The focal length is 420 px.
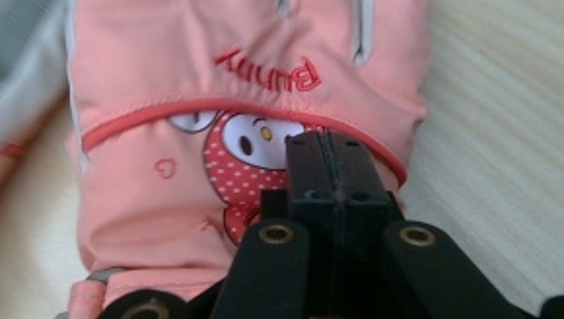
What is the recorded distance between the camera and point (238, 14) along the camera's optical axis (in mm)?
123

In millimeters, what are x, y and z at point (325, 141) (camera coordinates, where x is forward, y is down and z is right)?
(99, -4, 10)

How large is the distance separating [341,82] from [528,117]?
0.067 meters

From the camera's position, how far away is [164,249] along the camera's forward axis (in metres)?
0.095

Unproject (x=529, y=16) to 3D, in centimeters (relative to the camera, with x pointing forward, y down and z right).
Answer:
(14.6, -5.1, 8.8)

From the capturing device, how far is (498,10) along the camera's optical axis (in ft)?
0.486

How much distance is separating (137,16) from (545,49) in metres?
0.133

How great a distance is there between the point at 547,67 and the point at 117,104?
13.6cm

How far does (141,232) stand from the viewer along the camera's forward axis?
0.313ft

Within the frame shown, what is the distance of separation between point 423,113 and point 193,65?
7.0cm

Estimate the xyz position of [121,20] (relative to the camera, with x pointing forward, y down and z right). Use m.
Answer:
(0.112, -0.038, -0.044)

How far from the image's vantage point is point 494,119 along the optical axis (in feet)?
0.449

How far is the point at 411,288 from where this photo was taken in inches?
2.42

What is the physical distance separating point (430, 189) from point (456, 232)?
0.047 feet

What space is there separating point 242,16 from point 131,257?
0.073 meters

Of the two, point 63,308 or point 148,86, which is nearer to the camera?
point 148,86

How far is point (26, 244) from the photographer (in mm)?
137

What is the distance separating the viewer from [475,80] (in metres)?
0.142

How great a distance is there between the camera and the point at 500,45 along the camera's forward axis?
14.4cm
